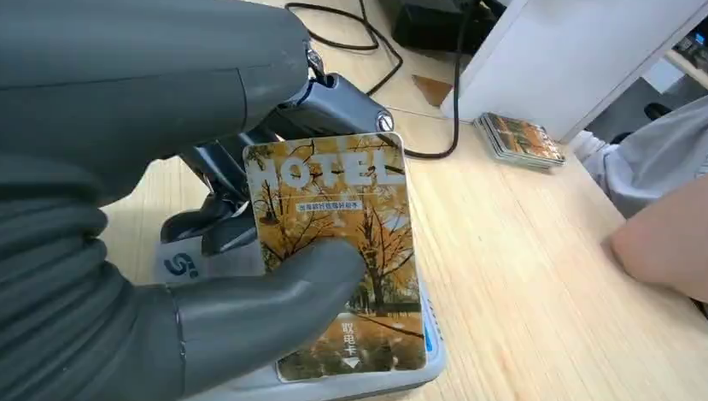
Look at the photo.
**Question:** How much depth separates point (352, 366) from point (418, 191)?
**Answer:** 12.6 cm

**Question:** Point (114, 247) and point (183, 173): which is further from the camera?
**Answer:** Point (183, 173)

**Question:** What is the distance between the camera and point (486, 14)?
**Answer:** 41.2 cm

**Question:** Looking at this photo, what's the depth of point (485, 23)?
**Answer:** 40.9 cm

